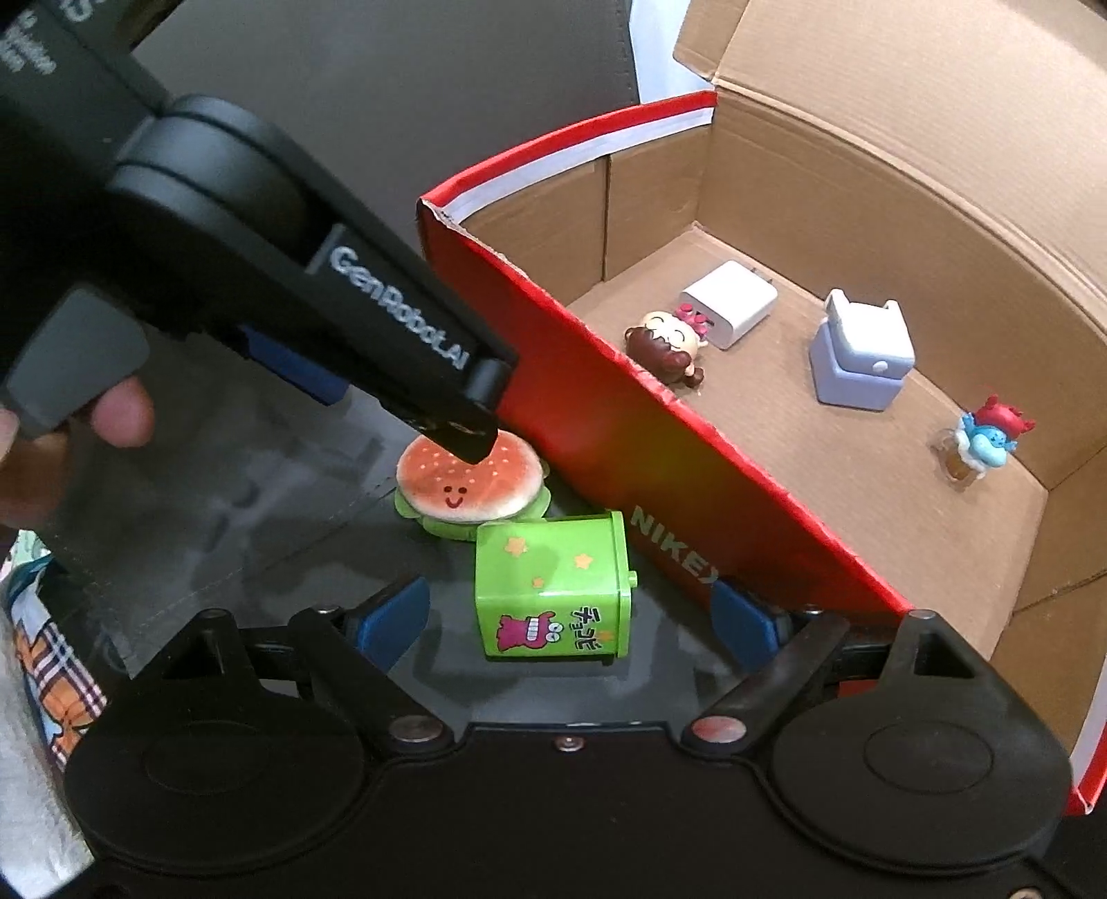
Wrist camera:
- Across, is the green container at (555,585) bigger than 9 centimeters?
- No
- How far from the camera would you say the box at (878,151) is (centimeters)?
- The box at (878,151) is at a depth of 19.9 centimeters.
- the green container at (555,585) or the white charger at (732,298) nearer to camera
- Looking at the green container at (555,585) and the white charger at (732,298), what sits nearer the lens is the green container.
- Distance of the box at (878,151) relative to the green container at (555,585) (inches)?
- The box at (878,151) lies at a distance from the green container at (555,585) of about 10.4 inches.
